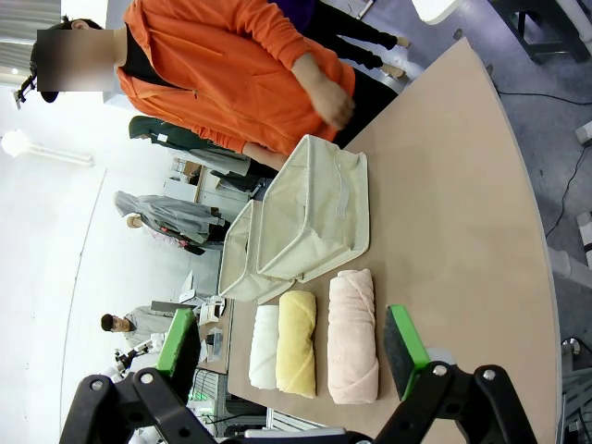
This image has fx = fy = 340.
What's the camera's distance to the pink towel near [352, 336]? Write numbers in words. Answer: Forty-nine centimetres.
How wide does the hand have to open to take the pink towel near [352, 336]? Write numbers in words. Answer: Seven centimetres.
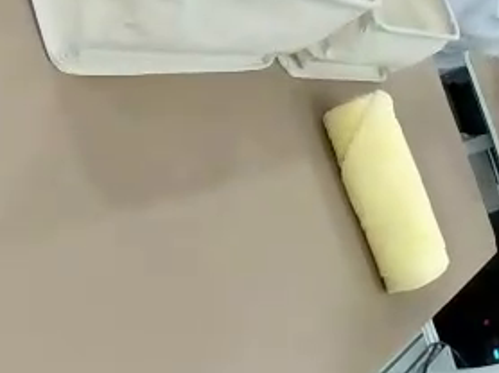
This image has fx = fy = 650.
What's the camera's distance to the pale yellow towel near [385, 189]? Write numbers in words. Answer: Sixty-seven centimetres.
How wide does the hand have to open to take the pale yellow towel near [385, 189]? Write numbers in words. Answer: Eight centimetres.
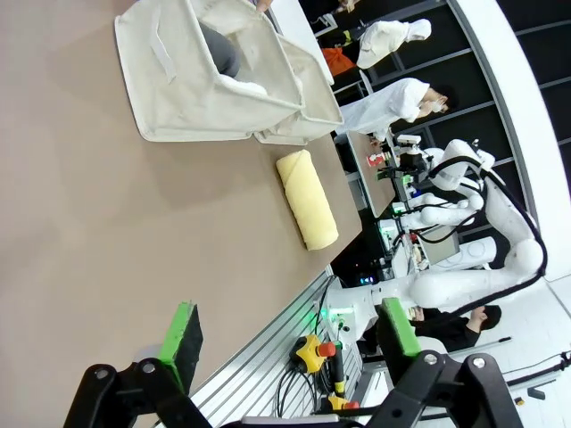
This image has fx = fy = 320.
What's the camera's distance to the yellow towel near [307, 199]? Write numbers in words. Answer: Sixty-seven centimetres.
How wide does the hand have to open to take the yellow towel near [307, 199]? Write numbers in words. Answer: Eight centimetres.
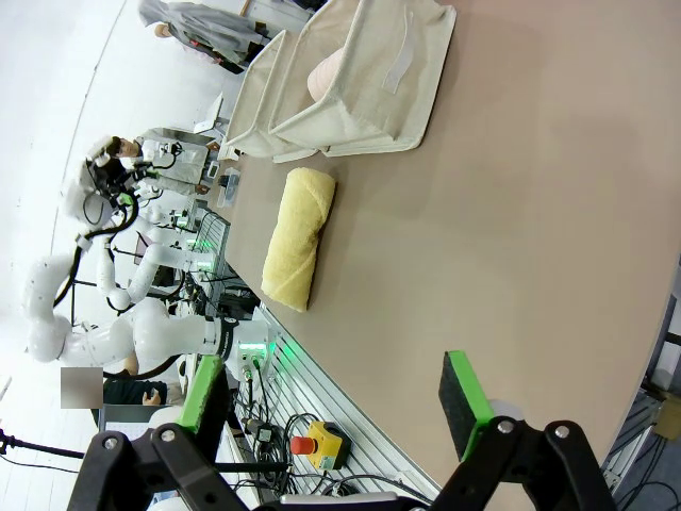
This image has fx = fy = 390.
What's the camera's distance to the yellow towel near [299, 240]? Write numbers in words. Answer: Fifty-nine centimetres.
